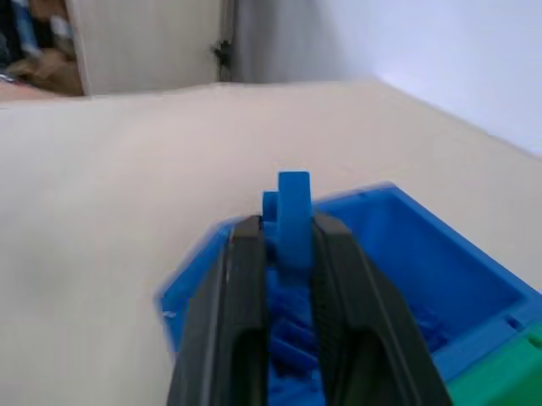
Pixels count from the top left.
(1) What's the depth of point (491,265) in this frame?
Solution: Approximately 189 mm
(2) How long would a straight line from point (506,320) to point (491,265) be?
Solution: Approximately 38 mm
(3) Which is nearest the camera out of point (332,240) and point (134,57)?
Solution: Point (332,240)
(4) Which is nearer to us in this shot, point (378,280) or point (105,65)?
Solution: Point (378,280)
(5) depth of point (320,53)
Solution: Approximately 880 mm
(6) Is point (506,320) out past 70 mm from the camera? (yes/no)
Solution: Yes
